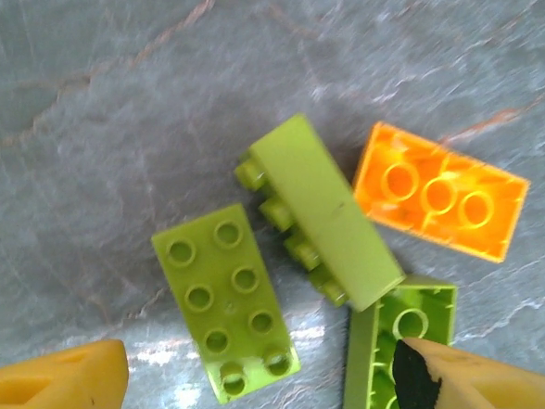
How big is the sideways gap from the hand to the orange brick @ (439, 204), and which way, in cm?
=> right 7
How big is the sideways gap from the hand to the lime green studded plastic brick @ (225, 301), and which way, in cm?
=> left 1
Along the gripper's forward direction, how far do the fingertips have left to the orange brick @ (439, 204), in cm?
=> 5
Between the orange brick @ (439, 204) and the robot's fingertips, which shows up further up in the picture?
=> the orange brick @ (439, 204)
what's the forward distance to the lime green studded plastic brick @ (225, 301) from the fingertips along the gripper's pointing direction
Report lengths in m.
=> 0.03
